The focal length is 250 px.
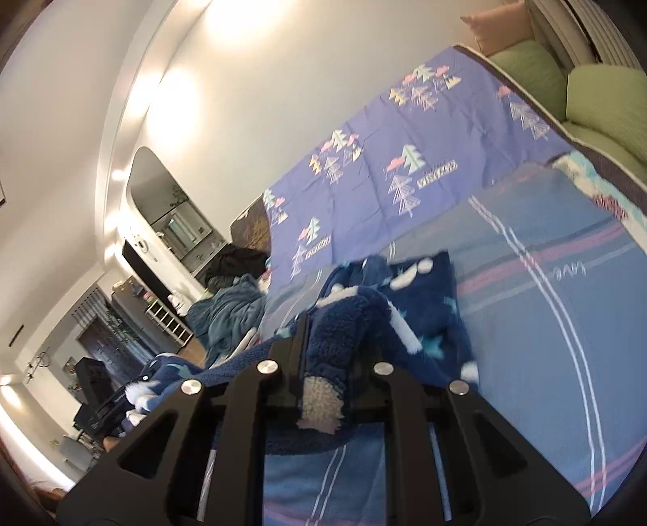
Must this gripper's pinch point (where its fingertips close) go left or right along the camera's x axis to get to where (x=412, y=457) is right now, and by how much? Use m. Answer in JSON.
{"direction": "right", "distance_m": 0.020}

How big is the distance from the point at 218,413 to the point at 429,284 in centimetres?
35.3

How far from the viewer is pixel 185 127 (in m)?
1.591

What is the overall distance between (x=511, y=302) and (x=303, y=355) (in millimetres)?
311

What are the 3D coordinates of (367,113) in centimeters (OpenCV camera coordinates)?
(22.7, -73.8, 111.5)

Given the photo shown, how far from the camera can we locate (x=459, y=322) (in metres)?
0.274

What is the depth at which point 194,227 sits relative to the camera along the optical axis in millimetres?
4029

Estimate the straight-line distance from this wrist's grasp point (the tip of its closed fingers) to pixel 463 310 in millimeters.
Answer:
273

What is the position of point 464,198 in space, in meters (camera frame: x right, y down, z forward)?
(0.444, -0.183, 0.679)

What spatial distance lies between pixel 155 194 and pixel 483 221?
4092mm

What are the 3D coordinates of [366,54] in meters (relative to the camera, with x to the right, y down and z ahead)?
(0.229, -1.083, 0.991)

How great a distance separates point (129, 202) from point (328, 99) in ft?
9.669

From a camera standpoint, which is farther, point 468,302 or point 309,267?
point 309,267

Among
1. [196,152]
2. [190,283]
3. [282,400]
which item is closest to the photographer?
[282,400]

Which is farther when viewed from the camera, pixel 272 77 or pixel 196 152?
pixel 196 152

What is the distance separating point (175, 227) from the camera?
3848mm

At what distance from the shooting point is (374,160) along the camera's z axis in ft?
3.362

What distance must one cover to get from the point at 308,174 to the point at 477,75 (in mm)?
1045

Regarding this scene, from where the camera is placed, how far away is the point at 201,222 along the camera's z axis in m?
4.041

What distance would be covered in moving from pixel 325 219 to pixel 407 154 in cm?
48.6

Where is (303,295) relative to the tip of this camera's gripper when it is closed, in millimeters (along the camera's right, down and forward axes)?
(-69, 94, 690)

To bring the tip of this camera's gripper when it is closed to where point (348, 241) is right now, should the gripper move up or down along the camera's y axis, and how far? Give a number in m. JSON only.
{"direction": "up", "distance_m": 0.095}

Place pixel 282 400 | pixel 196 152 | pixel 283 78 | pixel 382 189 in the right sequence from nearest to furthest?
pixel 282 400 < pixel 382 189 < pixel 283 78 < pixel 196 152

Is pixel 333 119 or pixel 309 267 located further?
pixel 333 119

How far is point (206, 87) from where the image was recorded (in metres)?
1.356

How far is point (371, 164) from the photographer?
103.1 centimetres

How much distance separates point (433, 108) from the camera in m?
0.852
